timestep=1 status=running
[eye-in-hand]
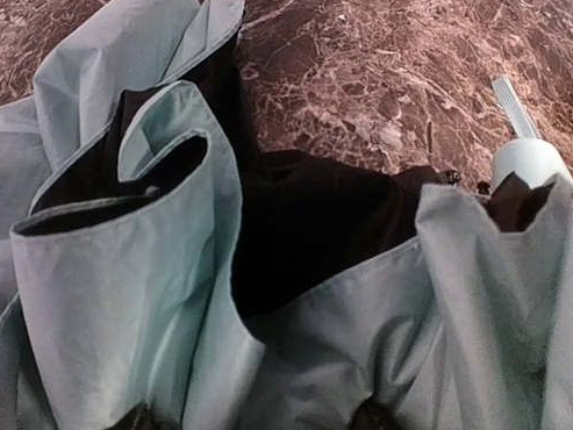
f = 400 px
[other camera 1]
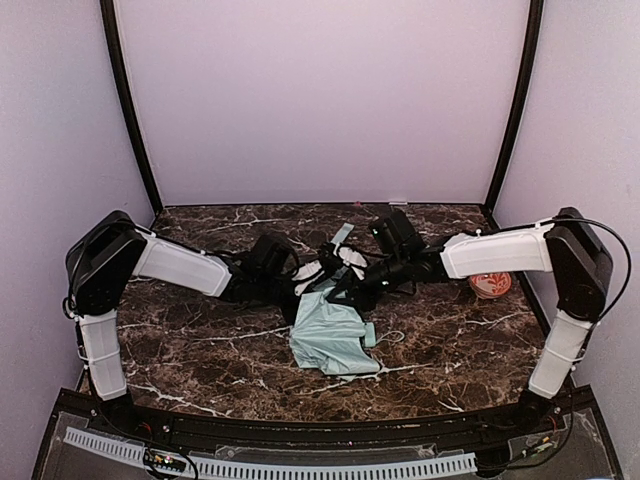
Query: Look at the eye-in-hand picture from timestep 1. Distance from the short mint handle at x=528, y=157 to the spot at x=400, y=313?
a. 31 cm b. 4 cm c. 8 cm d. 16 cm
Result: c
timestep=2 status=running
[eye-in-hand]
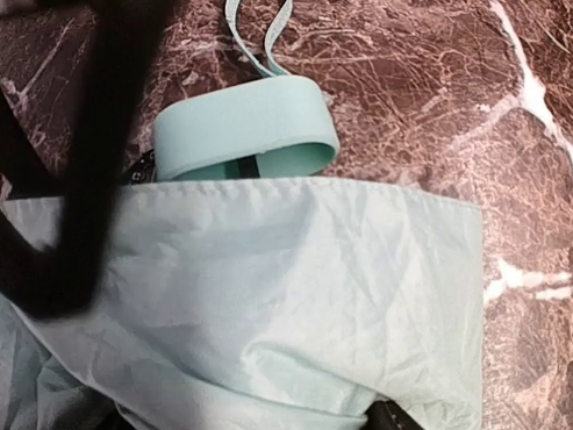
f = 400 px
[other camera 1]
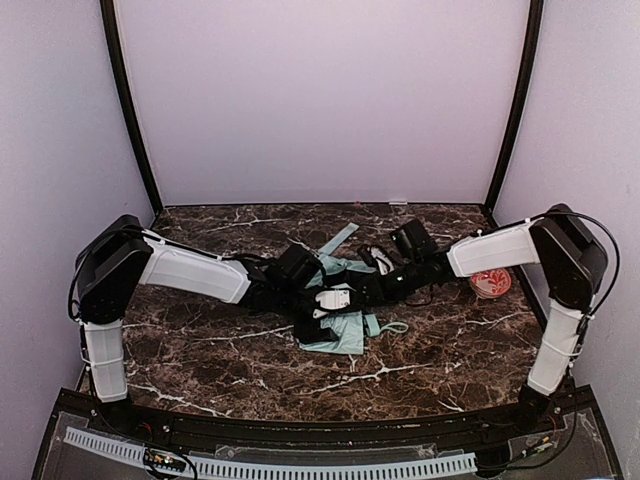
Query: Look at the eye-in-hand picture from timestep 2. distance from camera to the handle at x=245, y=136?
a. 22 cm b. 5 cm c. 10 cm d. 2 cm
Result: c
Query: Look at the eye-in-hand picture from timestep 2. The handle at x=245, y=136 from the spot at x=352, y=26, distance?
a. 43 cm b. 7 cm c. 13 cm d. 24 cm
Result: b
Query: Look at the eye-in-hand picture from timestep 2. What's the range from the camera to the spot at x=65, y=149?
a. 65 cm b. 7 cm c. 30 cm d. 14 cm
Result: d
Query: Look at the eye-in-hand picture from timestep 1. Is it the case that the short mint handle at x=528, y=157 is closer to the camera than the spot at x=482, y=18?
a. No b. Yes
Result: b
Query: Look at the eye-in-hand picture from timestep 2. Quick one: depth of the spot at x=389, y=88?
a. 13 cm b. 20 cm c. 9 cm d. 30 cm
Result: a
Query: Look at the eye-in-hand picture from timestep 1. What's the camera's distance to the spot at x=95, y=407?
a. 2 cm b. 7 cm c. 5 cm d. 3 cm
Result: b
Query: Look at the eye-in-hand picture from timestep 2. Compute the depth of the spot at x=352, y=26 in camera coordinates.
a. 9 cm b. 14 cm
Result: b
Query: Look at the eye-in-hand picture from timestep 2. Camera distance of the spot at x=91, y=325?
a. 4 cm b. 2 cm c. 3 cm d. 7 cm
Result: d
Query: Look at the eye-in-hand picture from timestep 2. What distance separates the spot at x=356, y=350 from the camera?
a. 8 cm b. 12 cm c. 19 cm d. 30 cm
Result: a
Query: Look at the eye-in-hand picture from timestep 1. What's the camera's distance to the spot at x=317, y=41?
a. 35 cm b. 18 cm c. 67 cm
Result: b
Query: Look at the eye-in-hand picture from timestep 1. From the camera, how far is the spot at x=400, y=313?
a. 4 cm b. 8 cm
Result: b
